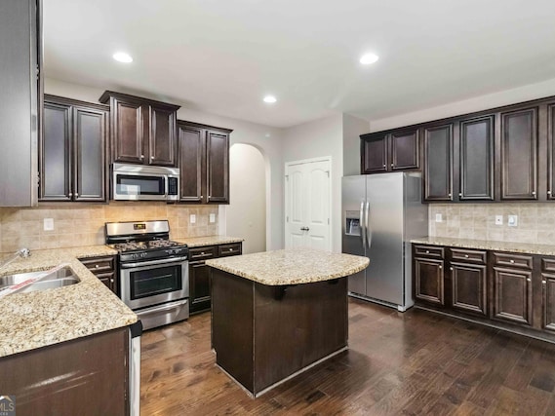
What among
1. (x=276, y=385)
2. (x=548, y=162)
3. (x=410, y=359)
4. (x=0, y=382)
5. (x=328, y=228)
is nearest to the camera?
(x=0, y=382)

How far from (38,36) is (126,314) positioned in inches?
49.4

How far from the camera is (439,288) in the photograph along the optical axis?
394cm

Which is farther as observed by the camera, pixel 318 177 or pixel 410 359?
pixel 318 177

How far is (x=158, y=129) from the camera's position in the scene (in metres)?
3.62

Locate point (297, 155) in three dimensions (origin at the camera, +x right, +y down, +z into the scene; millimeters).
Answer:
(335, -929, 5417)

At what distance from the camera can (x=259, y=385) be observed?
2.25 meters

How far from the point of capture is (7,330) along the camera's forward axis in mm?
1176

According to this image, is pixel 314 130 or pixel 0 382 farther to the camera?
pixel 314 130

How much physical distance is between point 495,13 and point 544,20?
17.7 inches

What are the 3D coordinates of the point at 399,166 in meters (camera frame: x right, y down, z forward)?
(1.77, -0.61, 4.55)

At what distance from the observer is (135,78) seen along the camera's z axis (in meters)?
3.23

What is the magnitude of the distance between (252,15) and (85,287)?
7.05 ft

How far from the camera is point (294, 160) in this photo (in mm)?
5458

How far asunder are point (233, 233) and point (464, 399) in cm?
469

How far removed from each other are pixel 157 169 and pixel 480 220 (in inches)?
164

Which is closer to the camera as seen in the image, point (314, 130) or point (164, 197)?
point (164, 197)

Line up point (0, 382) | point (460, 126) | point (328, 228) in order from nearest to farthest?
point (0, 382)
point (460, 126)
point (328, 228)

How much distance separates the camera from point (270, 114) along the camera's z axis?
4.71 metres

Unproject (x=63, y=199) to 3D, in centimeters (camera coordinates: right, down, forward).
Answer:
(-220, -9, 307)

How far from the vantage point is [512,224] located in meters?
3.88

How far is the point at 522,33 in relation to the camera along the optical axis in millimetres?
2538

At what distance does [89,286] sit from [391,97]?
12.9 feet
